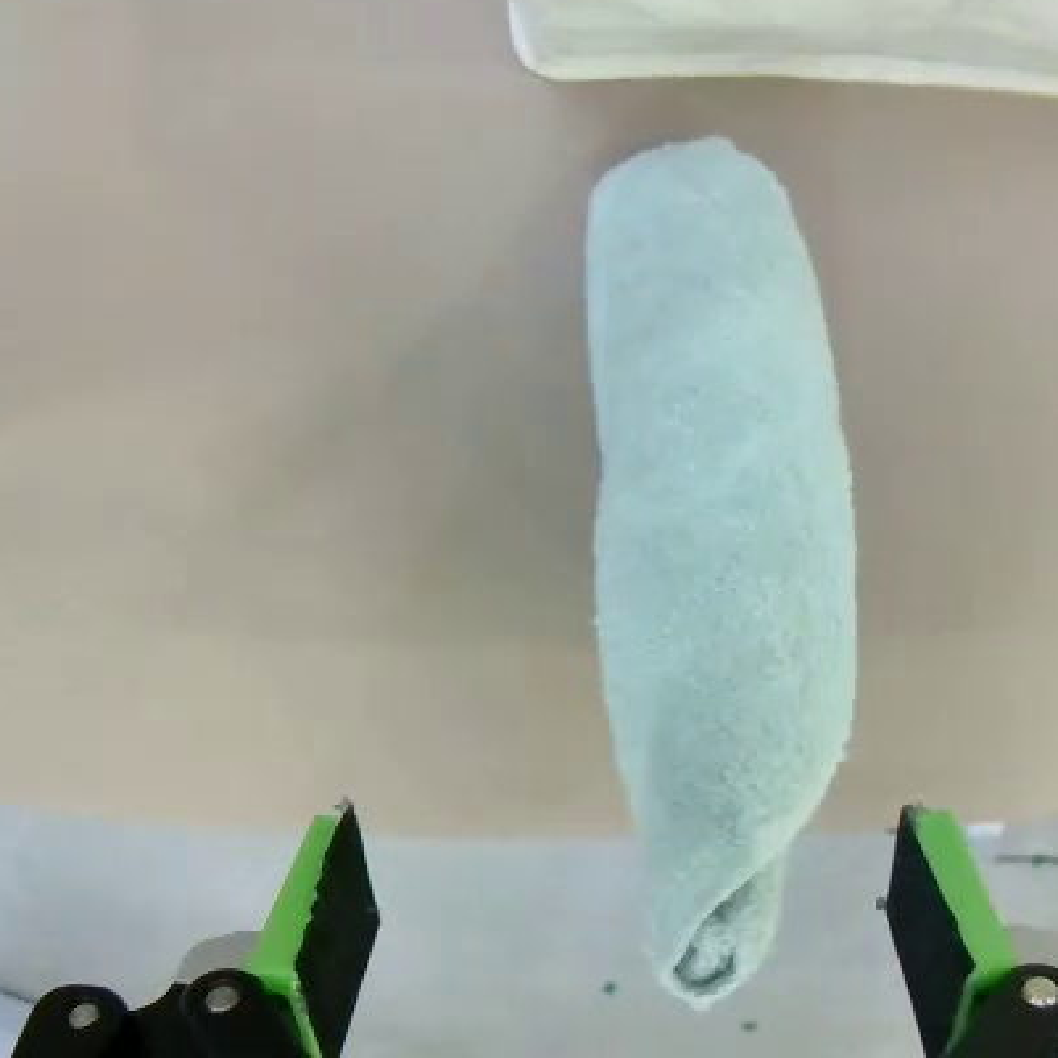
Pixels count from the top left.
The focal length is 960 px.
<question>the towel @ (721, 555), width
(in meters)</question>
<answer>0.067 meters</answer>
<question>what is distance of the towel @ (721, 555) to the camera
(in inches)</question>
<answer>8.5 inches</answer>
